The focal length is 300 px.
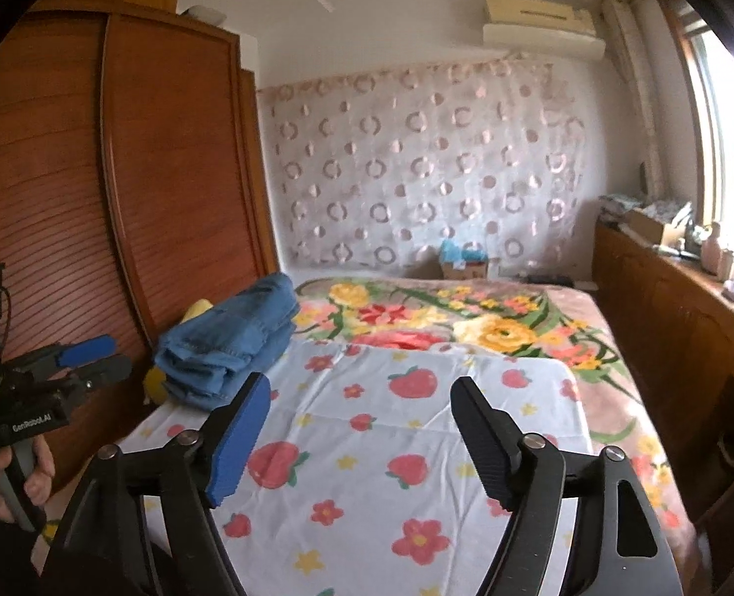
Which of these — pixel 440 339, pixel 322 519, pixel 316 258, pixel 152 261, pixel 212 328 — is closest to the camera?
pixel 322 519

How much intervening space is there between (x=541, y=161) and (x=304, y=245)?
1884 millimetres

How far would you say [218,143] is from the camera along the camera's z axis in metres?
1.047

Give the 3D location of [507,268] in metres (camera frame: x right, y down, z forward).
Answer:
(0.989, -0.208, 1.975)

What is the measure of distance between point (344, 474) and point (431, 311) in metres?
1.004

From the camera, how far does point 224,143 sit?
42.64 inches

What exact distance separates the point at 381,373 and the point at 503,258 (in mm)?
1788

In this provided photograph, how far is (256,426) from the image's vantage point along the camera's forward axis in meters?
0.097

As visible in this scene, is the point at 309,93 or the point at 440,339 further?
the point at 309,93

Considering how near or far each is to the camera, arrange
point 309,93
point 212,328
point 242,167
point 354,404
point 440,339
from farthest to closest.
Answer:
point 309,93
point 242,167
point 440,339
point 212,328
point 354,404

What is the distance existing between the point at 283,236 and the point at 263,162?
2.081 feet

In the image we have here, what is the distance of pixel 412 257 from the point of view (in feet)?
7.152

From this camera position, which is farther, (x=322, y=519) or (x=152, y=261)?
(x=152, y=261)

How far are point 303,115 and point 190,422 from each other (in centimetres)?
217.7

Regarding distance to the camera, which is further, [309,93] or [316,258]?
[316,258]

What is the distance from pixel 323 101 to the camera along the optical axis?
1.840m

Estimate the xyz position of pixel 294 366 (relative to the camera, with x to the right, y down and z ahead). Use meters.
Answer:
(-0.132, 0.126, 0.536)

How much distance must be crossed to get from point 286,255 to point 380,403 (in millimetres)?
2200

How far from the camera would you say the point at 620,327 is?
1.363 metres

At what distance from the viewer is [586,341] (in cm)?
88.6

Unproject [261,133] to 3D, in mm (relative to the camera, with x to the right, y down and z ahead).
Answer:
(-830, -1308, 2044)

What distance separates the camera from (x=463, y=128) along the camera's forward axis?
169.6 centimetres

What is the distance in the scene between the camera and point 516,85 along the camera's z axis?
56.73 inches
